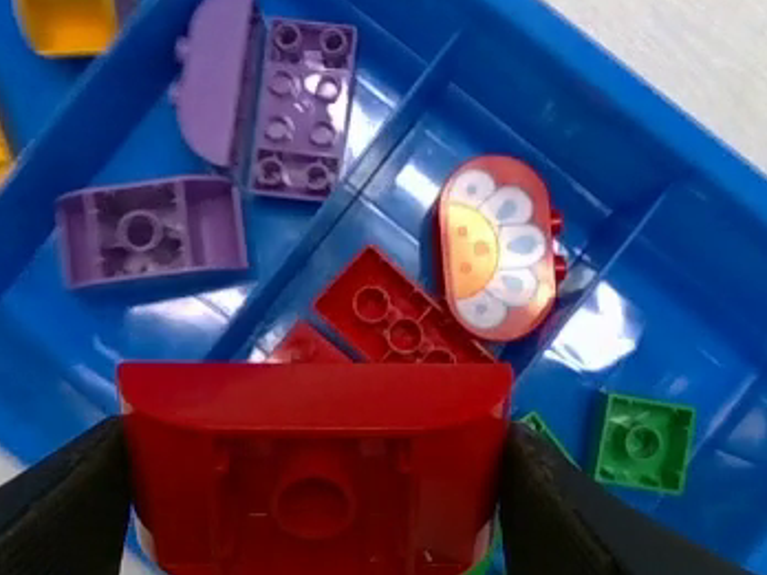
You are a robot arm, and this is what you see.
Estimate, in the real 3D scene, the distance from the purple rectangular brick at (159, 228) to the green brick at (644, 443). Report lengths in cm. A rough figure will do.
Roughly 19 centimeters.
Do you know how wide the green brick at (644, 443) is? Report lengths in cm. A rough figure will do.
Roughly 3 centimeters.
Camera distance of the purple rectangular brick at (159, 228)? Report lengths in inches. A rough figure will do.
Roughly 11 inches.
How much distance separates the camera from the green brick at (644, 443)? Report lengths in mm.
Roughly 309 millimeters.
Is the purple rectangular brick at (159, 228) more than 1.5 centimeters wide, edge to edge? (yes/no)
Yes.
